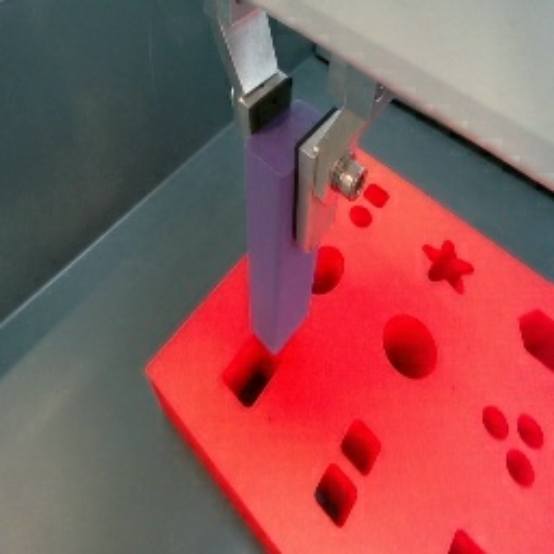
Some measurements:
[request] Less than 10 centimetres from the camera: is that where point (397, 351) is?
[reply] no
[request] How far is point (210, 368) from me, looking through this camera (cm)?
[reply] That's 20.4 centimetres.
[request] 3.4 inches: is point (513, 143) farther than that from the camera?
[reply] no
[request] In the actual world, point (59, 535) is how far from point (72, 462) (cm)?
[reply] Around 3.2 centimetres, point to point.
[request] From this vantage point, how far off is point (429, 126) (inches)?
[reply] Looks like 16.1 inches.
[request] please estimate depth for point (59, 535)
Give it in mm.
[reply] Point (59, 535) sits about 203 millimetres away.
